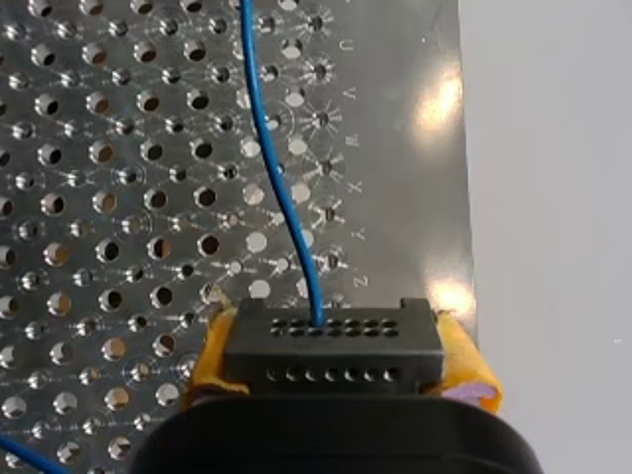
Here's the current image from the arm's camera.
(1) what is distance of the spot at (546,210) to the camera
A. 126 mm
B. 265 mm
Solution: B
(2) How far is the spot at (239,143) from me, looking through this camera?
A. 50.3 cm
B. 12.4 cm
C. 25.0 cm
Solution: C
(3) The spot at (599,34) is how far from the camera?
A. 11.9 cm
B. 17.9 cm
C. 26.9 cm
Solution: C
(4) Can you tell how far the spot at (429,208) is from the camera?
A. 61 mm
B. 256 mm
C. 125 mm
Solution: B
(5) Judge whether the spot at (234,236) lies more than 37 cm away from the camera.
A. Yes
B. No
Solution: B
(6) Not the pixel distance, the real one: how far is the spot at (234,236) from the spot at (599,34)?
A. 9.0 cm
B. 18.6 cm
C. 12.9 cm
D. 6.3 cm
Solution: B
